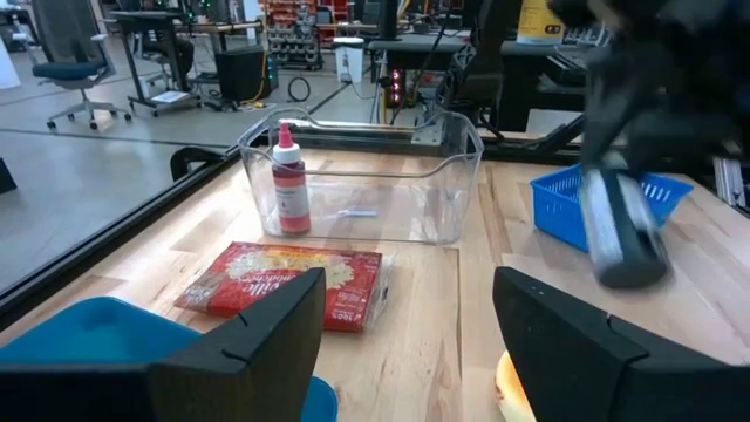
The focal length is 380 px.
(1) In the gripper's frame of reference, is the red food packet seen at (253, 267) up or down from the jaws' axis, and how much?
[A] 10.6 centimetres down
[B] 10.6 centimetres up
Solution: A
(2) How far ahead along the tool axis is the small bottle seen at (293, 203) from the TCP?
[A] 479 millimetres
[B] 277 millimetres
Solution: B
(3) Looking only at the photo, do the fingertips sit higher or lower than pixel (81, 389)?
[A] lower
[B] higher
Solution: B
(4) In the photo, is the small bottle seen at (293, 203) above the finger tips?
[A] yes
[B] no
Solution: A
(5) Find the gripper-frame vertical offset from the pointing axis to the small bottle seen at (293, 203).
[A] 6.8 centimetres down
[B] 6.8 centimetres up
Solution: A
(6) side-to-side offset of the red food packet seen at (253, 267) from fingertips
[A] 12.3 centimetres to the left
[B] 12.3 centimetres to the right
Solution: A
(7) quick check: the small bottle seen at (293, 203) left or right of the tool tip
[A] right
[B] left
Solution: B
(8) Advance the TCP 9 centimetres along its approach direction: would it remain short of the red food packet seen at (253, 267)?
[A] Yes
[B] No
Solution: A
